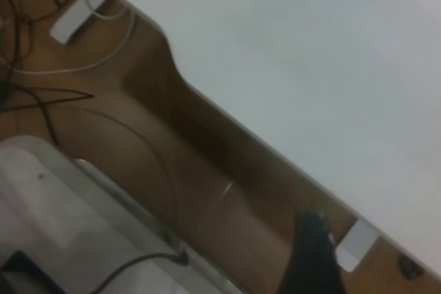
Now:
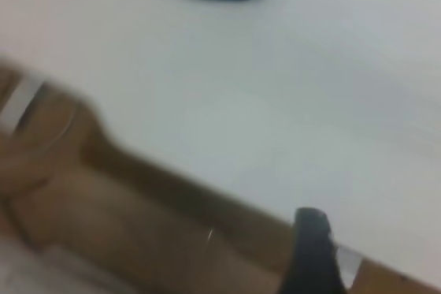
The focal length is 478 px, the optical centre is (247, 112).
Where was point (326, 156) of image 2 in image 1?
[387, 144]
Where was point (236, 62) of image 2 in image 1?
[317, 28]
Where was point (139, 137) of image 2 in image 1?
[205, 79]
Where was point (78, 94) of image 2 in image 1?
[155, 23]
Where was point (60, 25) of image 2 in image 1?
out of view
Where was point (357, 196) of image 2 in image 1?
[408, 191]
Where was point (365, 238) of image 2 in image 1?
[407, 234]
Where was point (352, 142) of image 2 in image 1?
[417, 136]
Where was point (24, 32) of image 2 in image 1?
out of view
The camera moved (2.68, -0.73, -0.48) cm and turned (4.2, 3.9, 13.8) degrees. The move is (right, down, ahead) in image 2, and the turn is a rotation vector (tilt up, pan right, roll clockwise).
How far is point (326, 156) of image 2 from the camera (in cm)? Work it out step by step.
Match in image 1: (387, 144)
Lens distortion: small
With the camera's turn undone = (387, 144) rotated by (-4.2, -3.9, -13.8) degrees = (361, 148)
Parallax in x = 361 - 326 = 35 px
Pixels from centre = 361 - 247 = 114 px
Depth = (focal length * move right - pixels from centre * move ahead) / parallax = (478 * 2.68 - 114 * (-0.48)) / 35 = (1281.04 - (-54.72)) / 35 = 1335.76 / 35 = 38.2 cm
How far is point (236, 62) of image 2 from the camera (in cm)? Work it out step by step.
Match in image 1: (317, 28)
Lens distortion: small
With the camera's turn undone = (317, 28) rotated by (-4.2, -3.9, -13.8) degrees = (266, 54)
Parallax in x = 266 - 236 = 30 px
Pixels from centre = 266 - 247 = 19 px
Depth = (focal length * move right - pixels from centre * move ahead) / parallax = (478 * 2.68 - 19 * (-0.48)) / 30 = (1281.04 - (-9.12)) / 30 = 1290.16 / 30 = 43.0 cm
